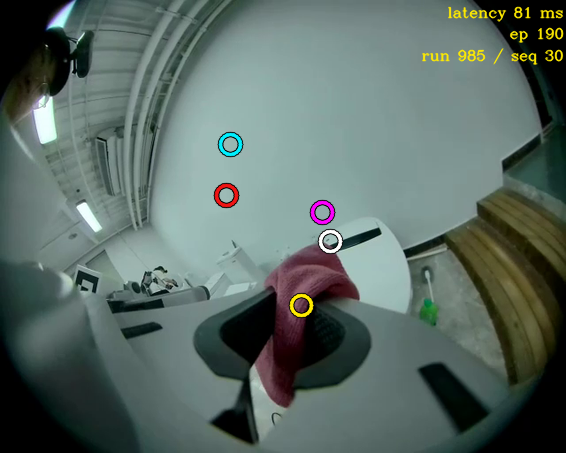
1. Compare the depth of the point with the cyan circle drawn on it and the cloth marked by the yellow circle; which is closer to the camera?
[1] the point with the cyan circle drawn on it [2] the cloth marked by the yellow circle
[2]
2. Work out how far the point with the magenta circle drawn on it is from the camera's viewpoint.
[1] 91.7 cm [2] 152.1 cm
[1]
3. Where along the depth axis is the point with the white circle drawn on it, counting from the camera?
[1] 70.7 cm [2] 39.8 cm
[1]
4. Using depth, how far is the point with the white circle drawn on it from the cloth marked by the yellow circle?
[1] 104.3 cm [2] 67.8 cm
[2]
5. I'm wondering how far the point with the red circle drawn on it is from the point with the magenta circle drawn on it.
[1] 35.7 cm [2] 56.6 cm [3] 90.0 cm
[3]
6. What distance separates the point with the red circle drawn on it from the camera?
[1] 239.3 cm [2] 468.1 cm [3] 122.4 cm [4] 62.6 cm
[3]
